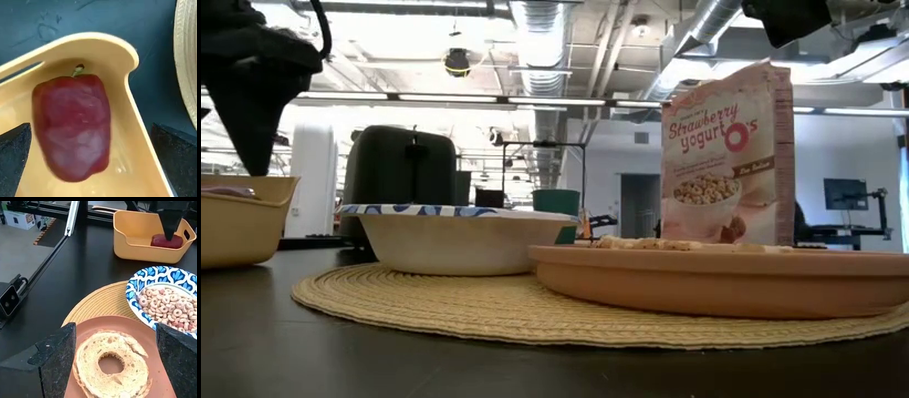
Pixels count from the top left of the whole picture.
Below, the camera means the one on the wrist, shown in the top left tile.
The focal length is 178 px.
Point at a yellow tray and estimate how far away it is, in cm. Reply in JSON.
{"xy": [128, 110], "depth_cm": 13.6}
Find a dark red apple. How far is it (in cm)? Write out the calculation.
Location: (72, 126)
Edges: (68, 76), (77, 181)
Size in the image = sqrt((77 - 68)^2 + (181 - 76)^2) = 105 px
Physical size: about 7.6 cm
Distance from the camera = focal length * physical size / size in the image = 178 * 7.6 / 105 = 12.9 cm
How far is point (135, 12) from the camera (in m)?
0.166
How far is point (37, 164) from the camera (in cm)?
17.7
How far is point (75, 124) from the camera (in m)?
0.123
